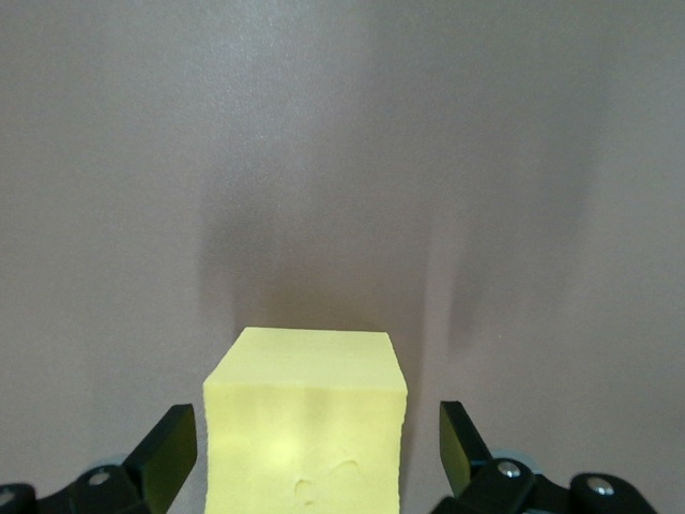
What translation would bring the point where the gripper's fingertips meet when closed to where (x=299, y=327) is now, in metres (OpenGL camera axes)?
(-0.009, 0.030, -0.016)

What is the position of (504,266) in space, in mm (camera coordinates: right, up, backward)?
(69, -3, -178)

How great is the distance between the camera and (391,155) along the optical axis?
17.2 centimetres

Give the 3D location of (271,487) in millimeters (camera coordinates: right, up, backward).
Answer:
(-22, -69, -124)

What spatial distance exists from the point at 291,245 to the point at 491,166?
0.297 ft

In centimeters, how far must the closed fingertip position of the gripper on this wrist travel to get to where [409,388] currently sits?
4.4

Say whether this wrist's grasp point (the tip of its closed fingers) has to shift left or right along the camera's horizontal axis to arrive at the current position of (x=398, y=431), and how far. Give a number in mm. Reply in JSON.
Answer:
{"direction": "right", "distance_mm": 27}

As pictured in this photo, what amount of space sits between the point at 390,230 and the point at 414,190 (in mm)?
20

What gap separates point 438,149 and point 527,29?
0.195ft

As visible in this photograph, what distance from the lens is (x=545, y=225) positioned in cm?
17.6

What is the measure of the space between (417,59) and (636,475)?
0.211 m

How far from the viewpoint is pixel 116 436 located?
0.598 ft

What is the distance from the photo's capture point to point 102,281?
0.176 meters

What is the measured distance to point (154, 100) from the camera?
6.63 inches

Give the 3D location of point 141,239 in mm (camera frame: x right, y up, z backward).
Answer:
(-86, 8, -174)

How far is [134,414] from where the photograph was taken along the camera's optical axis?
18.1 cm

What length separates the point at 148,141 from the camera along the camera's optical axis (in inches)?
6.70

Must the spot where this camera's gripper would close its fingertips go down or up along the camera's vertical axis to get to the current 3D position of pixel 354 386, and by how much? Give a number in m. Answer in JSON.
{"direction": "up", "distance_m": 0.022}

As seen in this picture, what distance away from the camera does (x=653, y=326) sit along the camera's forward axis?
0.596 feet

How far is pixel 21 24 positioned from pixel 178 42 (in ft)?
0.203

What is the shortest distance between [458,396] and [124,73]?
0.197m

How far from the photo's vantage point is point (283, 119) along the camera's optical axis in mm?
170
